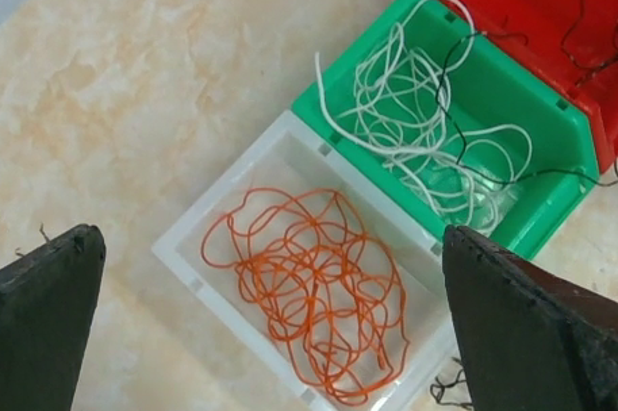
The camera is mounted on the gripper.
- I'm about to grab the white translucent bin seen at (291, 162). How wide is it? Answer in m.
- Close to 0.117 metres.
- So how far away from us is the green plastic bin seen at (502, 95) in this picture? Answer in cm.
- I'd estimate 38.6 centimetres.
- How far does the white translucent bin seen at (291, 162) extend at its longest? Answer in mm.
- Estimated 179 millimetres.
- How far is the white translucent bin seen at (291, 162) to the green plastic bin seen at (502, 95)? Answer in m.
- Around 0.147 metres, point to point.
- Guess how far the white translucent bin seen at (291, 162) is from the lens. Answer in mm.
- Looks like 380 millimetres.
